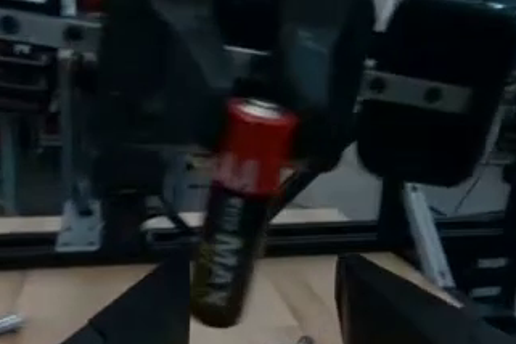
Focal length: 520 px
### Sanity check: how long is the red-and-black AA battery really? (Unit: inches)
1.9 inches.

### What's the minimum gripper opening that fits around the red-and-black AA battery? (Unit: inches)
0.5 inches.

### Camera-to-red-and-black AA battery range? (Unit: inches)
4.0 inches.

